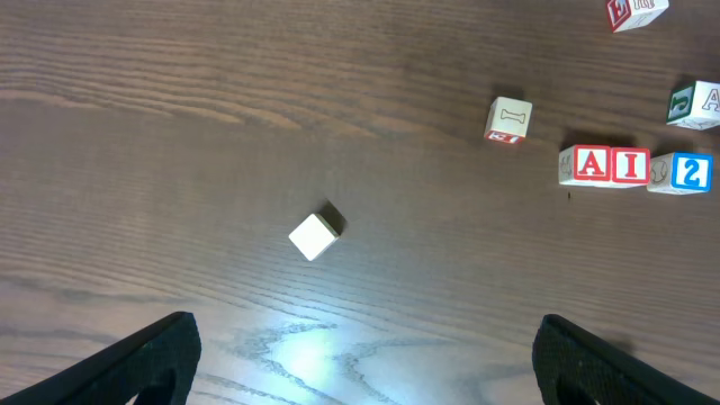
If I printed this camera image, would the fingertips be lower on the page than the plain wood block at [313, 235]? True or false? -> True
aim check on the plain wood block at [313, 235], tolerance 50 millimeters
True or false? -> False
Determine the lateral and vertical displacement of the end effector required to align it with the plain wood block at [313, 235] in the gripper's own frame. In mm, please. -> Left: 43 millimeters and down: 94 millimeters
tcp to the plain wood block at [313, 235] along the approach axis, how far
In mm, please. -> 203 millimeters
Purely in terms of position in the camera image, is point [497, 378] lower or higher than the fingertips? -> Lower
